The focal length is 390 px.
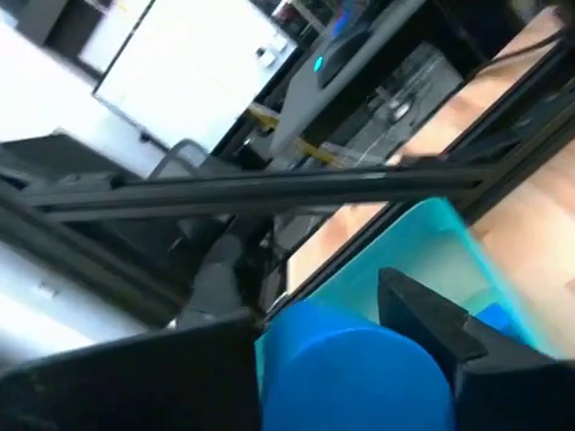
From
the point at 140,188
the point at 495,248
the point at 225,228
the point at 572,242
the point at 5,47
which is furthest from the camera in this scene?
the point at 5,47

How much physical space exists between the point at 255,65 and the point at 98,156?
3.938 feet

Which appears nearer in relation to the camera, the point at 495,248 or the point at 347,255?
the point at 495,248

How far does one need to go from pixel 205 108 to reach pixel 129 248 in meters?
2.676

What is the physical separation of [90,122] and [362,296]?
302.1 centimetres

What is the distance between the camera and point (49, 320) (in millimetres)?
2367

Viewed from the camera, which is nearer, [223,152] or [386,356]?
[386,356]

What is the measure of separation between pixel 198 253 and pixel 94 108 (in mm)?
1408

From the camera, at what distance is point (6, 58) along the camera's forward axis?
2655mm

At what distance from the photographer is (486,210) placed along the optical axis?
0.258m

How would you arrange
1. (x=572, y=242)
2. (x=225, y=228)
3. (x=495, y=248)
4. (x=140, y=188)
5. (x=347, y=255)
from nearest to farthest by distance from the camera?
(x=572, y=242) → (x=495, y=248) → (x=140, y=188) → (x=347, y=255) → (x=225, y=228)

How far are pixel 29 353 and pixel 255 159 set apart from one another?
1.896m

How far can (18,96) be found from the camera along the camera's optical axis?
268.6 centimetres

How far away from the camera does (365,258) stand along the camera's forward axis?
226 millimetres

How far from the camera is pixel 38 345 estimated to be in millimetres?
2358

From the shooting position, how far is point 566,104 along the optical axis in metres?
0.230

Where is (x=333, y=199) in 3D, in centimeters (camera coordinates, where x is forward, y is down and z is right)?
(26.1, -1.1, 3.1)

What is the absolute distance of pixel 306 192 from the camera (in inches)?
10.24

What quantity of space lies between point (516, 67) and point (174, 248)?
2.039 m

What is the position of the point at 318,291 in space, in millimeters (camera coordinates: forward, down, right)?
(245, 48, 20)

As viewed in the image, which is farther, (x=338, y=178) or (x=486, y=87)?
(x=486, y=87)

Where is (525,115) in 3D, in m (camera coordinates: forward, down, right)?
(0.269, -0.073, 0.172)

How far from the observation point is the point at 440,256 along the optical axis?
213mm
